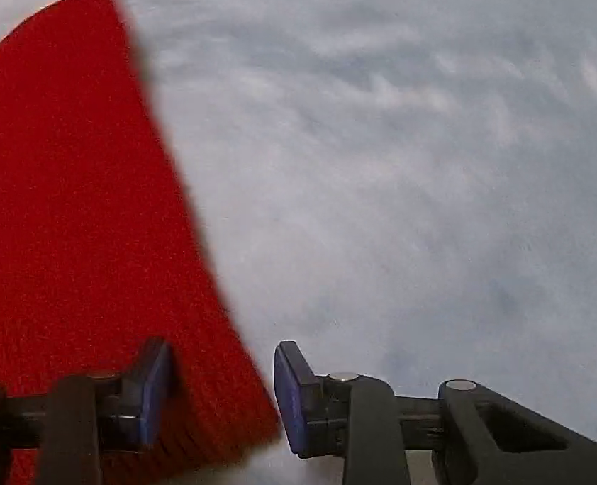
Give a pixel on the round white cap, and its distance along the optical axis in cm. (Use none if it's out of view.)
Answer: none
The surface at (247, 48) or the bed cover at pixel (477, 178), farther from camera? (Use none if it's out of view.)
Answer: The surface at (247, 48), I'd say.
